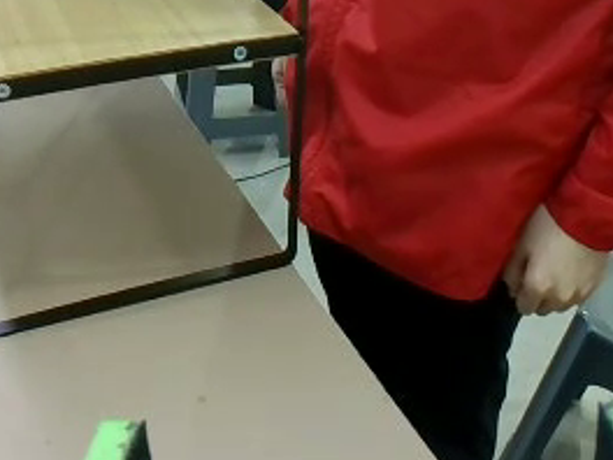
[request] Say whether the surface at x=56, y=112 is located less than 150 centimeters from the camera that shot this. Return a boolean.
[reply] true
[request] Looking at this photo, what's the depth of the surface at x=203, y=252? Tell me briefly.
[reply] Looks like 56.6 centimeters.
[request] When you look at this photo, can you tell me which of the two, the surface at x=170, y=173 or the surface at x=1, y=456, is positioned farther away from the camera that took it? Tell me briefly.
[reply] It would be the surface at x=170, y=173.
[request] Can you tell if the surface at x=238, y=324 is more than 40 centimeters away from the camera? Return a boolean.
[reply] true
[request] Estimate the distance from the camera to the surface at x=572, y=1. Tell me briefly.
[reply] Roughly 51.7 centimeters from the viewpoint.
